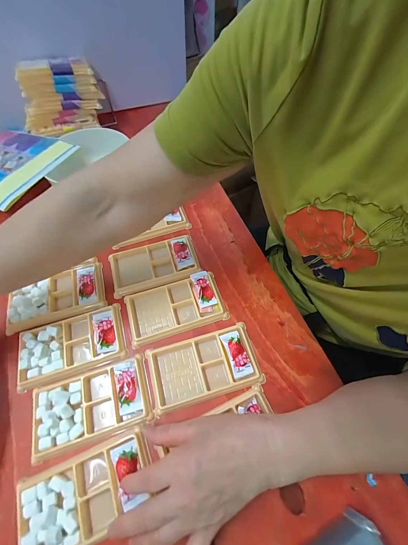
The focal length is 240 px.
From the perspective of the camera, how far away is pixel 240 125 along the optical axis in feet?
0.614

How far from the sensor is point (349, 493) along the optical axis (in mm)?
251

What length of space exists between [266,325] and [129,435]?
21.6 cm

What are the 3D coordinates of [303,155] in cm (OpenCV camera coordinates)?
(7.8, -9.1, 18.7)

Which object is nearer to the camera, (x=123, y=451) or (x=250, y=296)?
(x=123, y=451)

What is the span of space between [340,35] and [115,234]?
24.1 cm

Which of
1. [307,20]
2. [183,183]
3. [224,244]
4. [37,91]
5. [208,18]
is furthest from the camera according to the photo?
[208,18]

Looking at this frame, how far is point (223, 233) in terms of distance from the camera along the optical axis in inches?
16.48

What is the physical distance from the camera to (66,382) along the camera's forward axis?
0.296 meters

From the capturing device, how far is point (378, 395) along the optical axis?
0.819 ft

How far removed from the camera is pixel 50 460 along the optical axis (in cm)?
26.9

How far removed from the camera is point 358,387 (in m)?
0.273

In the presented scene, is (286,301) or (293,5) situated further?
(286,301)

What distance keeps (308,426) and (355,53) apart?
29.4 centimetres

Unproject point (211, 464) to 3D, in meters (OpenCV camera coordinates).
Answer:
(0.007, 0.171, 0.213)

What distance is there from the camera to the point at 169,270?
1.293ft

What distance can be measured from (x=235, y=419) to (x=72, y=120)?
64.6cm

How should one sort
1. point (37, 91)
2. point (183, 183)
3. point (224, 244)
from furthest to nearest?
point (37, 91) → point (224, 244) → point (183, 183)

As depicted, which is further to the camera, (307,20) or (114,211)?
(114,211)

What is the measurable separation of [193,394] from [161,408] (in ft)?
0.137

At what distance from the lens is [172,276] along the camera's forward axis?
36.9cm

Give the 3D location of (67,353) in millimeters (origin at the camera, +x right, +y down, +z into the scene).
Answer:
(-180, 107, 315)

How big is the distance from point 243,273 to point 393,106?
26.3 cm
